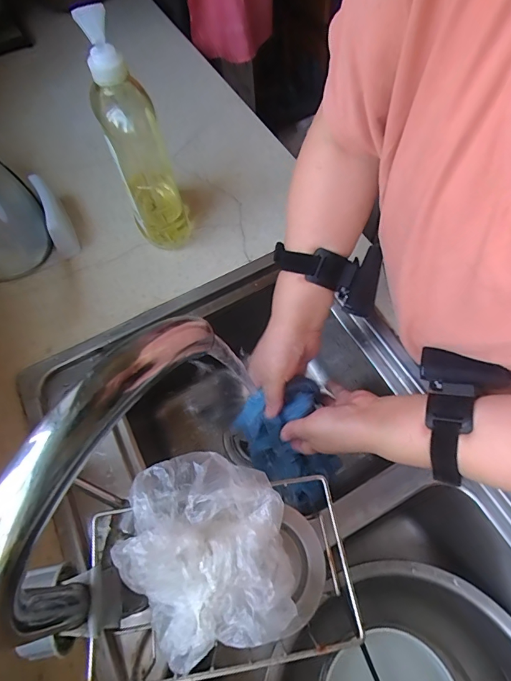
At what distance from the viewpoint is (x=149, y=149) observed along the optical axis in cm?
46.4

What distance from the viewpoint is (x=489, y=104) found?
214 mm

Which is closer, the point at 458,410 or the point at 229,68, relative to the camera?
the point at 458,410

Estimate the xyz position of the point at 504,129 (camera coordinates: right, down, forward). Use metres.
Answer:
(0.134, -0.114, 0.216)

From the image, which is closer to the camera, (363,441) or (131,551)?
(131,551)

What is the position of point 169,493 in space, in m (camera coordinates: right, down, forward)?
(-0.058, 0.102, 0.283)

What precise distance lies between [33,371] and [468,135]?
0.497 metres

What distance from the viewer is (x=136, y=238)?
1.957 feet

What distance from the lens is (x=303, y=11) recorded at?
3.472ft

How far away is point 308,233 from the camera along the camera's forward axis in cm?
39.1

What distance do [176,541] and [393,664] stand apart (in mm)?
395

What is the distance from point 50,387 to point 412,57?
491mm

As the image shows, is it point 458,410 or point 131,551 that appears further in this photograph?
point 458,410

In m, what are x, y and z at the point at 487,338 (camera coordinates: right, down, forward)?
(0.166, -0.002, 0.298)

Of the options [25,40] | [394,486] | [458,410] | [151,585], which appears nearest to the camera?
[151,585]

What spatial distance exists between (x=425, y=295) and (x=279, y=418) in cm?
20.9

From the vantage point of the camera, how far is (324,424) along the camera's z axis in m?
0.399

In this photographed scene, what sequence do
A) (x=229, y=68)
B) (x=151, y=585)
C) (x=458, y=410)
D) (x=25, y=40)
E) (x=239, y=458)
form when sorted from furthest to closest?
1. (x=229, y=68)
2. (x=25, y=40)
3. (x=239, y=458)
4. (x=458, y=410)
5. (x=151, y=585)

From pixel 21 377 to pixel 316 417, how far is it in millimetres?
355

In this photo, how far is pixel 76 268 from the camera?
0.586 metres

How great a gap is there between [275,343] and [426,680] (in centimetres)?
41.3

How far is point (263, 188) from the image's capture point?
63.2 centimetres

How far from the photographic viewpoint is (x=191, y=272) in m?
0.562
